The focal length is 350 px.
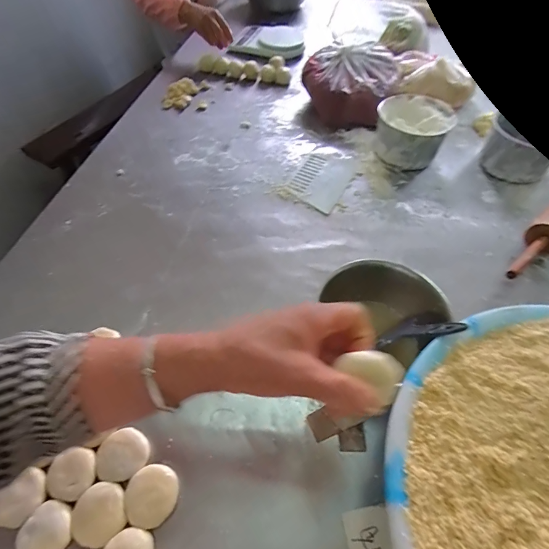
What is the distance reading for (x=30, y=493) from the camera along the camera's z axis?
39.0 cm

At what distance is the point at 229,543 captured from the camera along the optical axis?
383mm

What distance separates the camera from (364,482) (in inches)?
16.32

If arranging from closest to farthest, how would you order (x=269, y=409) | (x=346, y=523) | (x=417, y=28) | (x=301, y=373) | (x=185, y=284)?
(x=301, y=373) < (x=346, y=523) < (x=269, y=409) < (x=185, y=284) < (x=417, y=28)

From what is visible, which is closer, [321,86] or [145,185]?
[145,185]

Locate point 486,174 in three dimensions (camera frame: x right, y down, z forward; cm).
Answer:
(44.2, -20.9, 72.4)

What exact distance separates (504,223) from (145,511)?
2.381ft

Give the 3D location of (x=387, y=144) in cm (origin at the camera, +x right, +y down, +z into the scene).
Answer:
(23.0, -26.6, 70.9)

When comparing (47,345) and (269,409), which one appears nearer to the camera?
(47,345)

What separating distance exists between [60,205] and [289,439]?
585 mm

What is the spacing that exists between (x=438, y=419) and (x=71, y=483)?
0.408 meters

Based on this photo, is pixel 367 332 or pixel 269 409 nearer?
pixel 367 332

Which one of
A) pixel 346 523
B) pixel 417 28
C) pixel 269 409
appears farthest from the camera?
pixel 417 28

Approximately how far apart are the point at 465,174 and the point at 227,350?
27.41 inches

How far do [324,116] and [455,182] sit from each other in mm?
324

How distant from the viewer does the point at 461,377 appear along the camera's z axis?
35.7 cm

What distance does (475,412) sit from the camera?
337 mm

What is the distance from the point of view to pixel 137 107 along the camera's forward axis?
857mm

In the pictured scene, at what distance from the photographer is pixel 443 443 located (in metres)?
0.320

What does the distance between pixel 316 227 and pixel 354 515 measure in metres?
0.440

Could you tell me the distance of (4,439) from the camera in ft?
0.882

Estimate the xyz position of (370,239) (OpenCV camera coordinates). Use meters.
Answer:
(0.174, -0.063, 0.630)

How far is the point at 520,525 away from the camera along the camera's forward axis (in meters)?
0.288
